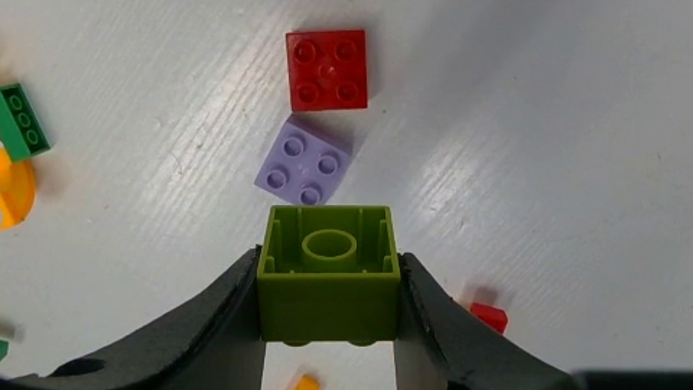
Ignore everything else; how wide is the green brick located at [329, 276]? Tell me briefly.
=> Roughly 31 mm.
open gripper how much for the red square brick located at [325, 59]? Tell me briefly.
=> Just about 31 mm.
The purple brick located at [303, 169] and the green brick located at [329, 276]: distance? Tell me briefly.
=> It comes to 118 mm.
